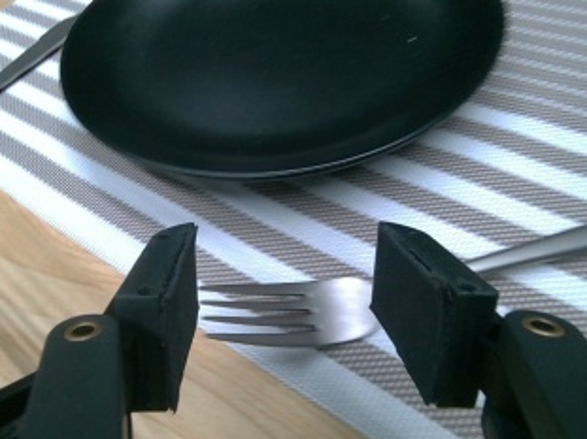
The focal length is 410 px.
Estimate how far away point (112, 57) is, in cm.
21.8
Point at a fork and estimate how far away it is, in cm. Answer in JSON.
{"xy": [323, 306], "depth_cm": 14.3}
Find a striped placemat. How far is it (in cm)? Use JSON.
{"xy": [535, 164], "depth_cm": 16.2}
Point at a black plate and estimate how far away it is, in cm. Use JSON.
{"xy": [229, 89], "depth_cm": 20.2}
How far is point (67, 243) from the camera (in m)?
0.174
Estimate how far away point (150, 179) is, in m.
0.187
